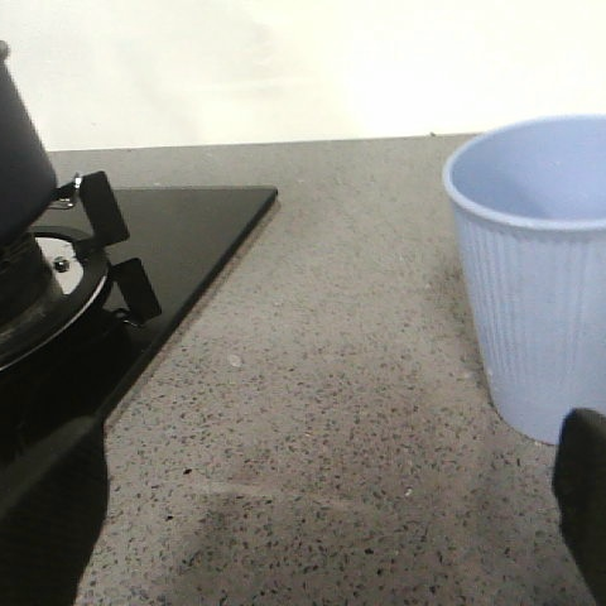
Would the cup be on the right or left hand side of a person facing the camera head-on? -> left
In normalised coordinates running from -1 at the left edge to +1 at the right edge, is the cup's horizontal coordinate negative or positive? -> positive
